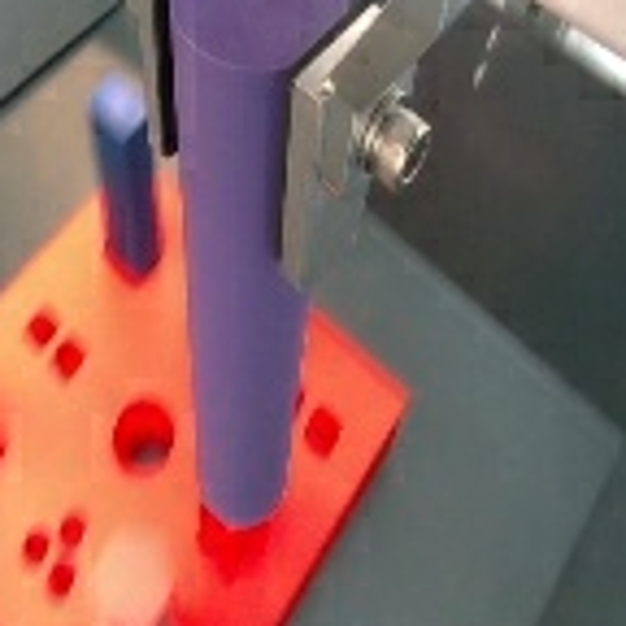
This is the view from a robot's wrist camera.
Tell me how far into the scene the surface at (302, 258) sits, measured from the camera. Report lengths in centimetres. roughly 13.0 centimetres
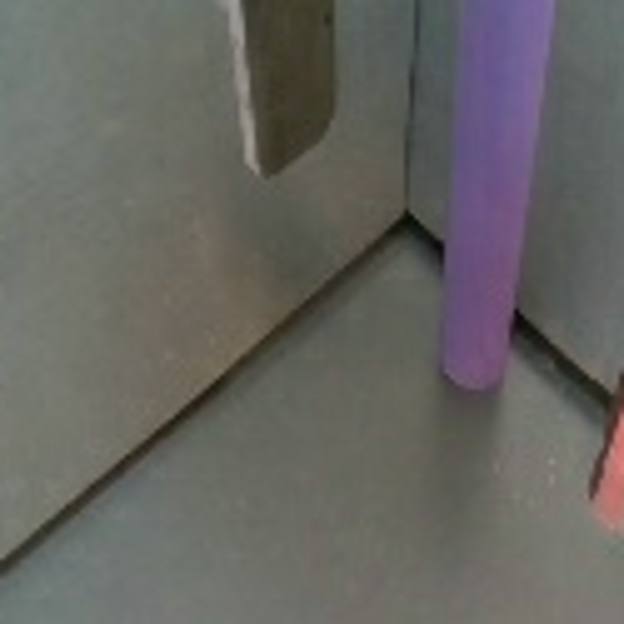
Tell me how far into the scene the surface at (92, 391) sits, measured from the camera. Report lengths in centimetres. roughly 34.1 centimetres
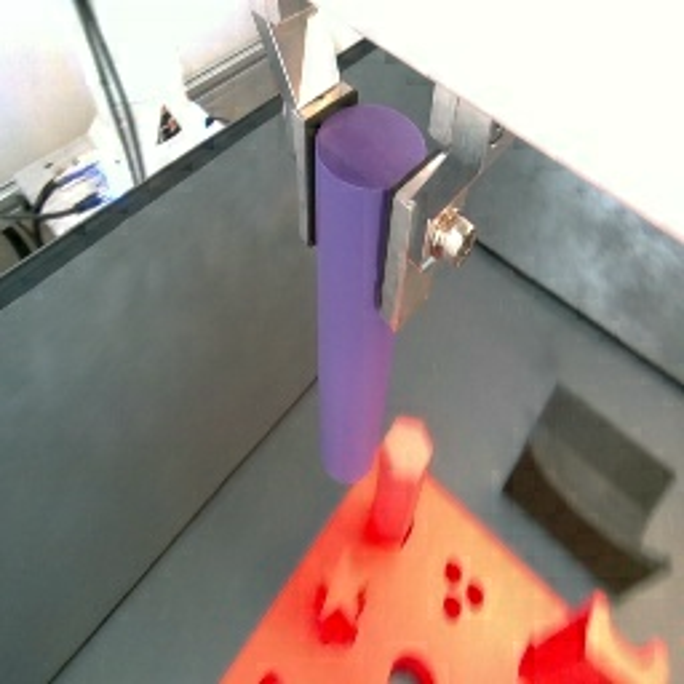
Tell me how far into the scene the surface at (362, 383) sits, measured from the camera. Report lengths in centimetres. roughly 18.3 centimetres
